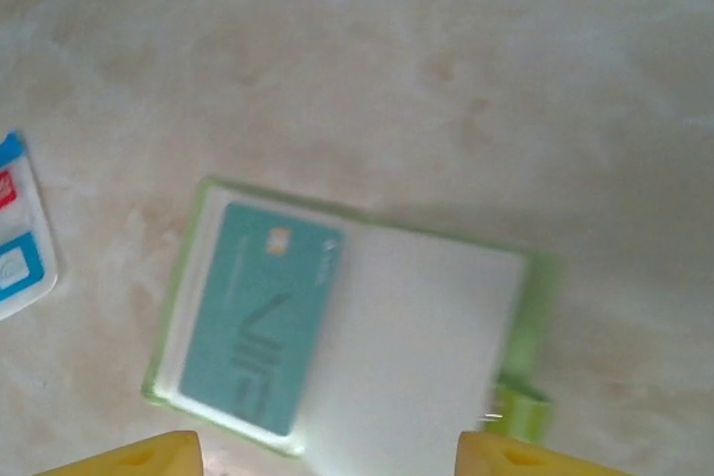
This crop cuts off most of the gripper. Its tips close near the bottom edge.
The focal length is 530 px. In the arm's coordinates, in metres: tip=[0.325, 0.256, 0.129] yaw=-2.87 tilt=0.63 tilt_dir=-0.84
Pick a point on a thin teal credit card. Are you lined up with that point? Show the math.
Thin teal credit card: pixel (274, 266)
Spot straight below the gripper: (412, 387)
Offset right in the picture ≈ -0.057 m
Offset up in the picture ≈ 0.045 m
Picture right, in the arm's axes = (cos(yaw), sin(yaw)) = (cos(-2.87), sin(-2.87)) = (-0.963, -0.268)
Picture up, in the arm's axes = (-sin(yaw), cos(yaw)) = (0.268, -0.963)
Move = offset right × picture right + offset up × picture up = -0.057 × (-0.963, -0.268) + 0.045 × (0.268, -0.963) = (0.067, -0.028) m
New position = tip + move = (0.325, 0.256) + (0.067, -0.028) = (0.392, 0.228) m
Distance to move = √(0.067² + (-0.028)²) = 0.073 m
Lined up (within 0.02 m)? 0.073 ≥ 0.02, so no
